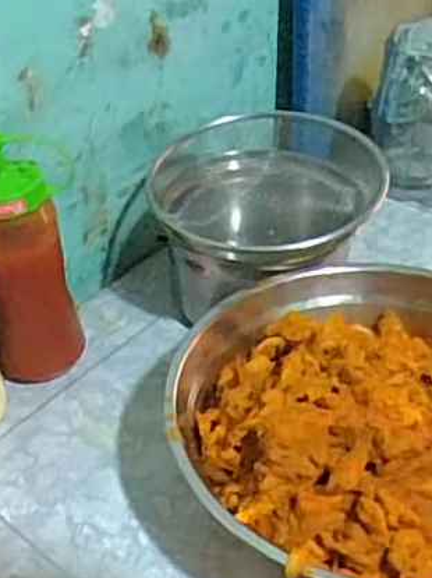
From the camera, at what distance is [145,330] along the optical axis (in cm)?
69.7

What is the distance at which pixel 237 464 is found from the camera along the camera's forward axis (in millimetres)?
499

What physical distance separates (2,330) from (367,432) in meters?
0.30

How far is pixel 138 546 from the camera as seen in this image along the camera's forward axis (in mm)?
519

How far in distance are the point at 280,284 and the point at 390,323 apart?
9.2 cm

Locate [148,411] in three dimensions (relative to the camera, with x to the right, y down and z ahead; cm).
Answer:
(-5.5, 9.9, 61.9)

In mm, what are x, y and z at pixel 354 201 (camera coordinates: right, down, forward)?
(113, -70, 671)

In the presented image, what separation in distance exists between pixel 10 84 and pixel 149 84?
0.16 m

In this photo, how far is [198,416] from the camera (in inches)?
21.22

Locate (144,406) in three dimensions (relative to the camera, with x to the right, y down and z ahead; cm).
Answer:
(-5.9, 9.6, 62.2)

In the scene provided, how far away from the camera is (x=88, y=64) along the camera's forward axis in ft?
2.08

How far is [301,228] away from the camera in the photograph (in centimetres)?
70.8

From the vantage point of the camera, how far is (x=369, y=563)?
453mm

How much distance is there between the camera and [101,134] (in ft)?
2.23

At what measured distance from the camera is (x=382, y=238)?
81.6 cm
